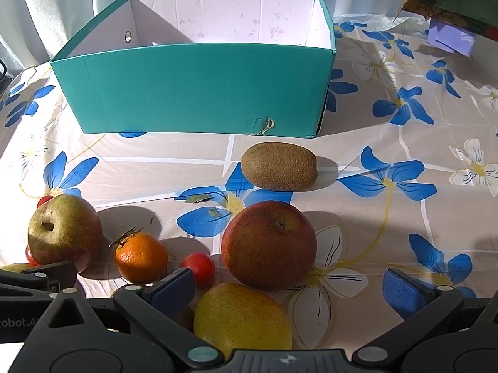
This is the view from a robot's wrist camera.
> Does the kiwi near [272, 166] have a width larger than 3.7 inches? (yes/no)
No.
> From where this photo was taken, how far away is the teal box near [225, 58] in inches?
8.4 inches.
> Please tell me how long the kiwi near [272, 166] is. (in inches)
2.6 inches.
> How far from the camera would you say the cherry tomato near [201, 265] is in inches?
7.9 inches.
